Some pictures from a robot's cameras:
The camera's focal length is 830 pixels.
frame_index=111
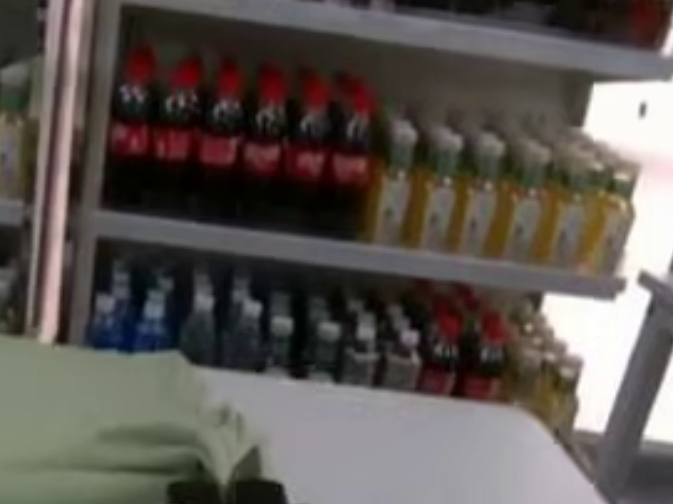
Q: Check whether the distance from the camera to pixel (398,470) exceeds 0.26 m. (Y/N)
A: Y
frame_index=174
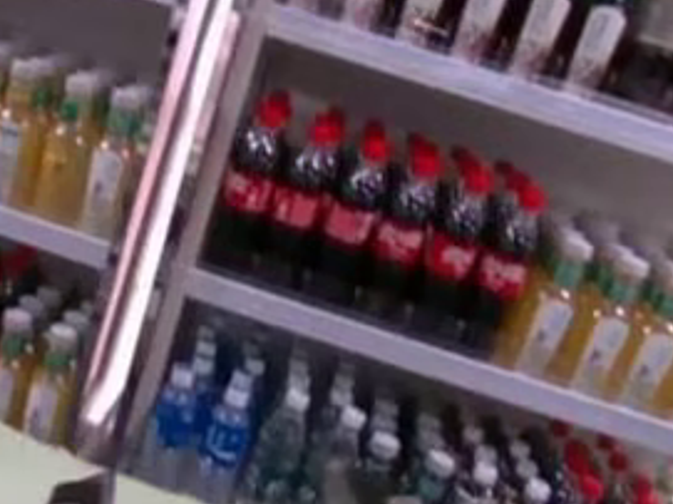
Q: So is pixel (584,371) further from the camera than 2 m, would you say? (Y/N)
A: N
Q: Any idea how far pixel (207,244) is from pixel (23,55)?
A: 0.38 m
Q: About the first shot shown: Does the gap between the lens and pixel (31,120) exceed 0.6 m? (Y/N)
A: Y
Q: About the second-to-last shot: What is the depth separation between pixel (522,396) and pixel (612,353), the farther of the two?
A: 0.53 m
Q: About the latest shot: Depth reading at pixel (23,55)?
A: 1.14 m
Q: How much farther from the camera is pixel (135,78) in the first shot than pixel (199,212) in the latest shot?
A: 0.18 m
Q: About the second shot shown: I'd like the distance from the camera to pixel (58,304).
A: 1.24 m
